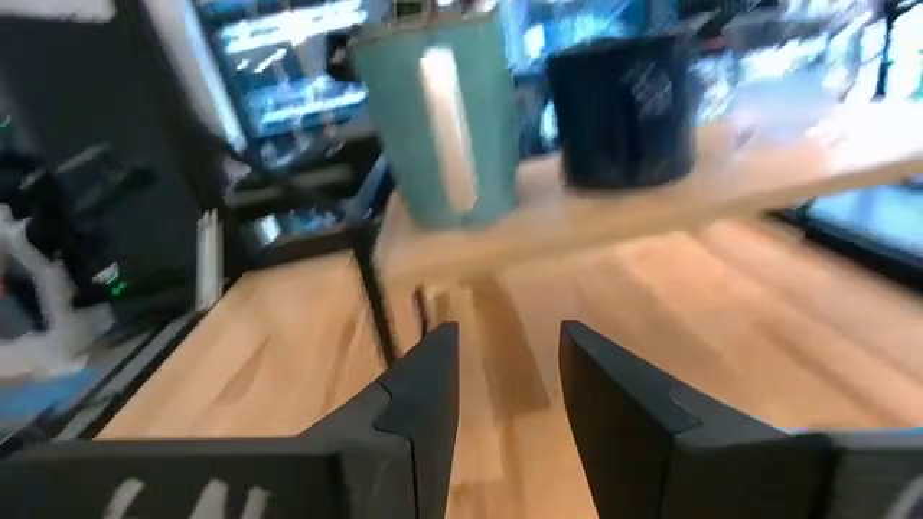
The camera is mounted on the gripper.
how far left or right do the fingers have to go to be in line with the dark mug seen at [620, 85]
Report lengths in centimeters.
=> 7.2 cm to the right.
In the end effector's frame, what displacement reaches the teal mug seen at [430, 64]? Report lengths in centimeters.
=> 3.1 cm to the left; 6.6 cm up; 16.2 cm forward.
Find the distance between the dark mug seen at [620, 85] and the camera. Report lengths in centimeters.
=> ~25.8 cm.
